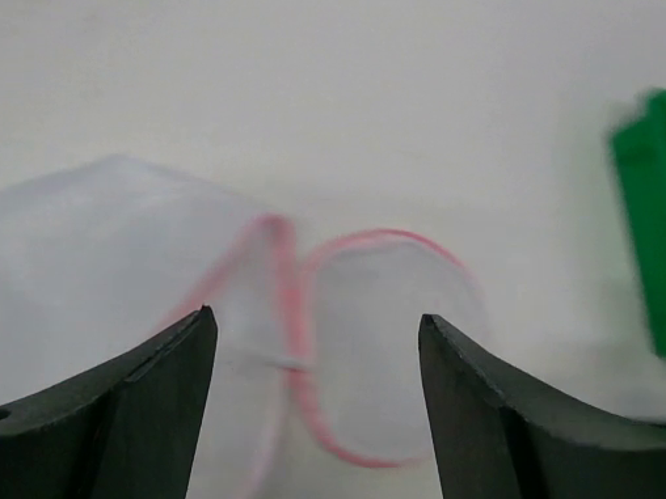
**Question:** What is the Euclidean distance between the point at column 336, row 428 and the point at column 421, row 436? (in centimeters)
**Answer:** About 6.5 cm.

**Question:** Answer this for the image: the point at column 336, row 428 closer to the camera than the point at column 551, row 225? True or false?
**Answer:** true

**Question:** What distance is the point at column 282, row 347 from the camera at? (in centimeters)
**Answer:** I'd say 33.9 cm.

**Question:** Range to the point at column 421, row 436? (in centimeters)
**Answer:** 35.7 cm or so.

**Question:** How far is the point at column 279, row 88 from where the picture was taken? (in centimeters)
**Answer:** Somewhere near 38.7 cm.

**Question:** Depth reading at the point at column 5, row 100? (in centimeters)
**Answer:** Approximately 31.7 cm.

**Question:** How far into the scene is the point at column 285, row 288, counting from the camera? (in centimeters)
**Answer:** It's 35.0 cm away.

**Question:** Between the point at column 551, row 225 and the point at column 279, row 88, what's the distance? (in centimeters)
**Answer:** Best guess: 26.0 cm.

